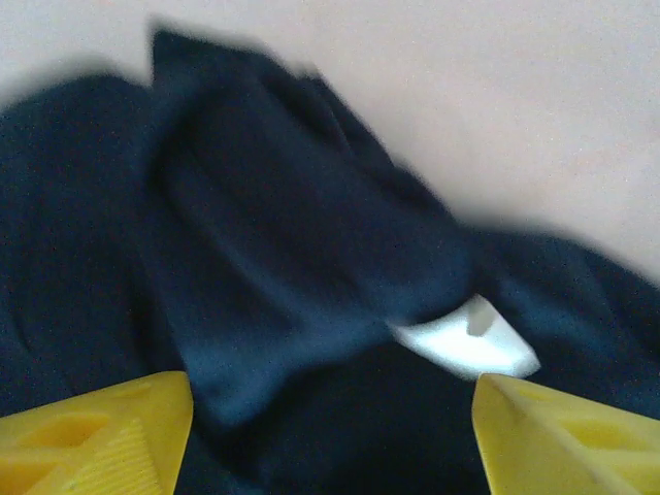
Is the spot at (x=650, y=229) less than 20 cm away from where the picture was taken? Yes.
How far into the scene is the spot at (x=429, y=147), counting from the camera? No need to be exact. 12 cm.
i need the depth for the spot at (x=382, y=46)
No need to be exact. 12 cm.
